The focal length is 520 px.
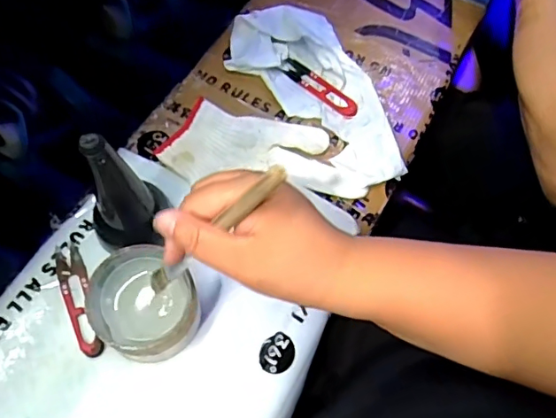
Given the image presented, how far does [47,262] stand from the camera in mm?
454

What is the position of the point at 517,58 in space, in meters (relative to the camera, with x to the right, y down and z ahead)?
(0.215, -0.135, 0.465)

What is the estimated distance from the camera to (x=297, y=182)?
0.504 metres

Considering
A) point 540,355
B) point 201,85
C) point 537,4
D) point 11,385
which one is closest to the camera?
point 540,355

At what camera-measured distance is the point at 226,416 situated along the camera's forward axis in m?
0.410

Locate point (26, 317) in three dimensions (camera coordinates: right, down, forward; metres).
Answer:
(-0.210, 0.090, 0.432)

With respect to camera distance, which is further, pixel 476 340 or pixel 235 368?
pixel 235 368

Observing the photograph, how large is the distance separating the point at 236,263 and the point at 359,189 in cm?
23.0

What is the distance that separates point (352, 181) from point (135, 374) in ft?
0.857

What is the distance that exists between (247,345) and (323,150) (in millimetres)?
204

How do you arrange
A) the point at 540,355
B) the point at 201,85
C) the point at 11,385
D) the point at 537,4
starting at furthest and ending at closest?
the point at 201,85, the point at 537,4, the point at 11,385, the point at 540,355

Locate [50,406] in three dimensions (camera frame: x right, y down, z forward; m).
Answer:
(-0.180, 0.157, 0.410)

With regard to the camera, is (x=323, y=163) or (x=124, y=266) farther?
(x=323, y=163)

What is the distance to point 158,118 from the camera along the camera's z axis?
0.529m

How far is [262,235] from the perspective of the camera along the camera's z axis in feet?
0.996

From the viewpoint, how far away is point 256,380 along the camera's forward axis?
42.5 cm

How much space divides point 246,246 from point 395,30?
1.379 feet

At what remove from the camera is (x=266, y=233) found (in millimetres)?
304

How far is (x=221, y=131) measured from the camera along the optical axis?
514 mm

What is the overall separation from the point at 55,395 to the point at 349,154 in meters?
0.339

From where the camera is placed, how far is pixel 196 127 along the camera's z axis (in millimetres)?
508

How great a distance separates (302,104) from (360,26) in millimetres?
140

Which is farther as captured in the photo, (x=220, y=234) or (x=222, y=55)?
(x=222, y=55)
